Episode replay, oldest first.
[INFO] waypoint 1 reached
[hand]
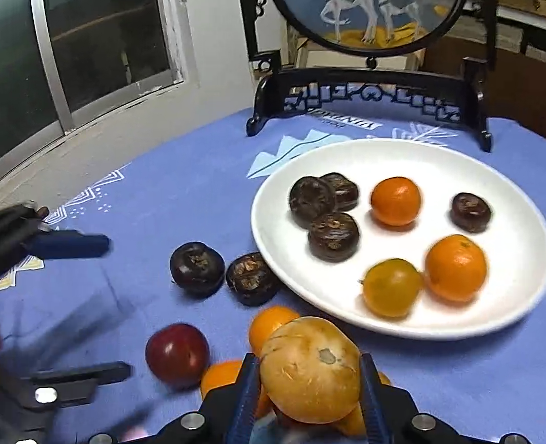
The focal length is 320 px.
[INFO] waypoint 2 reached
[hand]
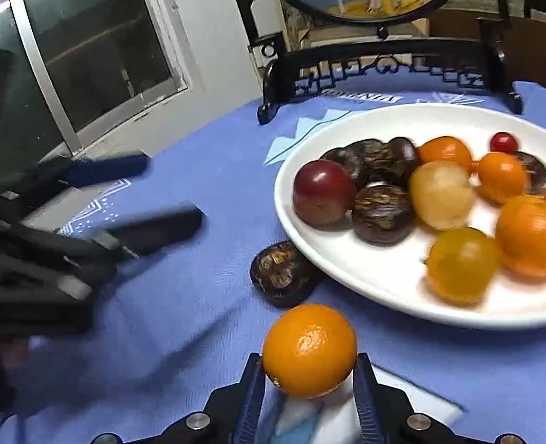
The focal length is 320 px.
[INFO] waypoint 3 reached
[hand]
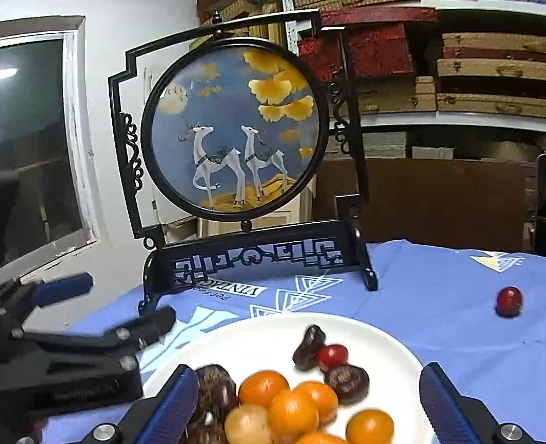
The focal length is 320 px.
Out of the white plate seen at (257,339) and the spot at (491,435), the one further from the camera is the white plate seen at (257,339).
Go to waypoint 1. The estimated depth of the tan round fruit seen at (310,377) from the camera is 9.9 centimetres.
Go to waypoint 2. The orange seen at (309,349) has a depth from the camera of 10.0 centimetres.
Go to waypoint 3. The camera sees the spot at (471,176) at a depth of 93.4 centimetres.
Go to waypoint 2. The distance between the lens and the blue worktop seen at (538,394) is 8.7 centimetres.
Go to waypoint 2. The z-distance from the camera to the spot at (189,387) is 15.0 centimetres.
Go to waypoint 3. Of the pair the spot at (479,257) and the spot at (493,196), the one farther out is the spot at (493,196).
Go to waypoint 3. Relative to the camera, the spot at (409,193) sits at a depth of 108.5 centimetres.
